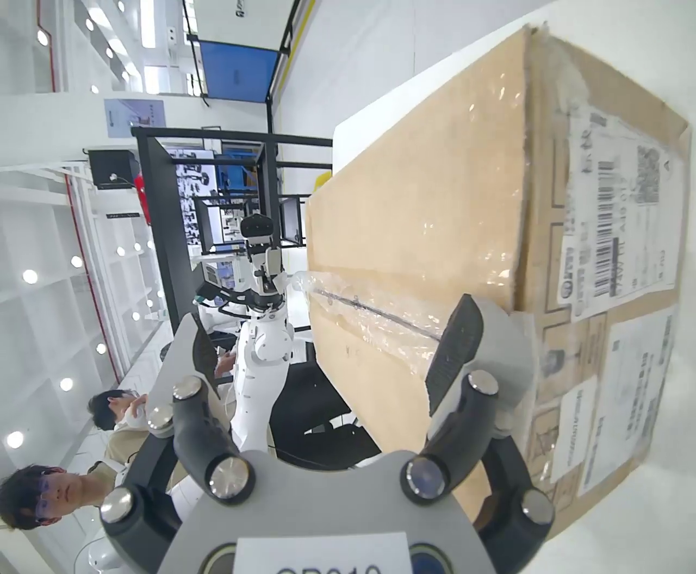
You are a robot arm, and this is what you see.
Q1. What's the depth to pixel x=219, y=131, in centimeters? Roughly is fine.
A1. Somewhere near 73 cm.

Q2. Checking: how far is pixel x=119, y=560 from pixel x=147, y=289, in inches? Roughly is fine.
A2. Best guess: 236 in.

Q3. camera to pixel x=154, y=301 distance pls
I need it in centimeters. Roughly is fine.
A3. 538 cm.

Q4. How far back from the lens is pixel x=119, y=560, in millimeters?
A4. Its depth is about 423 mm.

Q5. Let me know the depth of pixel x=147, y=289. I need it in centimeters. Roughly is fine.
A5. 529 cm or so.

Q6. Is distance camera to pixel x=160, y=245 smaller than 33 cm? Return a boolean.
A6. False

